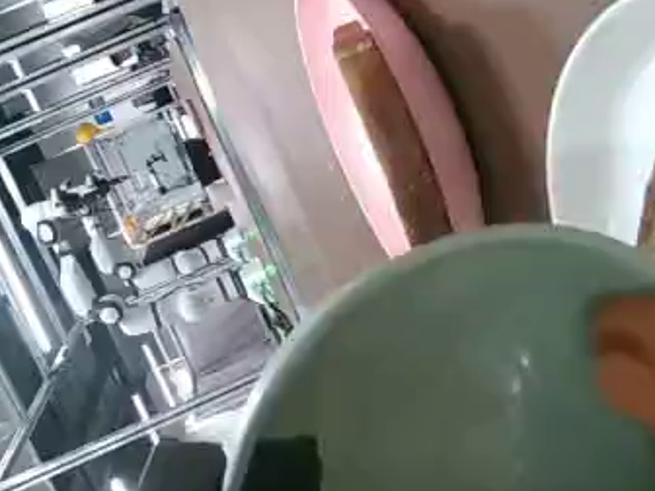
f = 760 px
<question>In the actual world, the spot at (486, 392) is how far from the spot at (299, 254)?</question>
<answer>The actual distance between the spot at (486, 392) and the spot at (299, 254) is close to 123.0 cm.</answer>
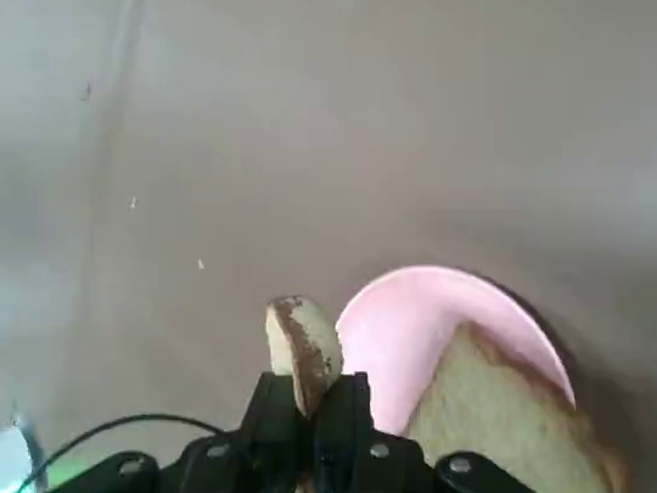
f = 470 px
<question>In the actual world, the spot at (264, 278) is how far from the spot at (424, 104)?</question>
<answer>The actual distance between the spot at (264, 278) and the spot at (424, 104) is close to 23.3 cm.</answer>
